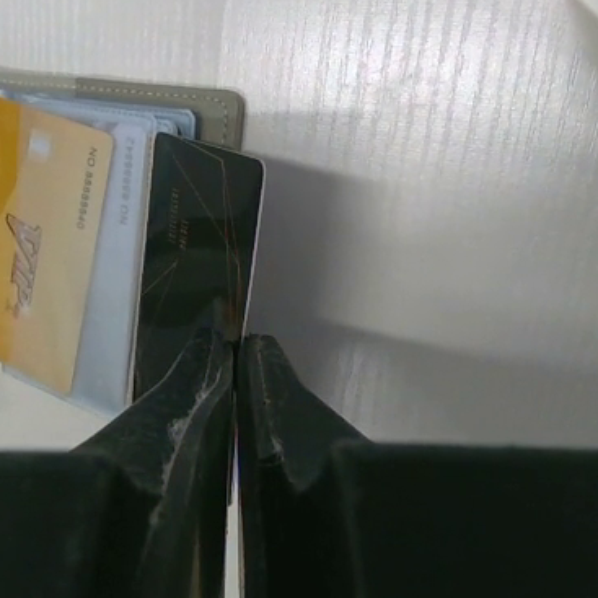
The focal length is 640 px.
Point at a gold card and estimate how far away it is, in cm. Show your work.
Location: (43, 171)
Opposite edges: (9, 364), (51, 115)
Size in the image = √((51 - 9)² + (364 - 115)²) = 253 px
True size ≈ 8.4 cm
Distance from the camera = focal length × true size / size in the image = 640 × 8.4 / 253 = 21.2 cm
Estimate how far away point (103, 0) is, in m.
0.20
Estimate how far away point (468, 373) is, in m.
0.16
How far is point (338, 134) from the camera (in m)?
0.17
